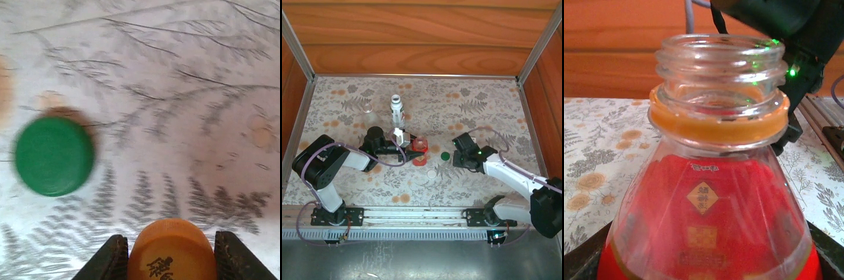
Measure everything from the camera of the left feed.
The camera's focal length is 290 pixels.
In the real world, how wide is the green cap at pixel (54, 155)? 0.04 m.
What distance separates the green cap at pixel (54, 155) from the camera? 0.14 m.
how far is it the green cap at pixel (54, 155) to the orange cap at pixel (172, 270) 0.08 m.
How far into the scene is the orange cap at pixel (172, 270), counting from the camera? 0.09 m.
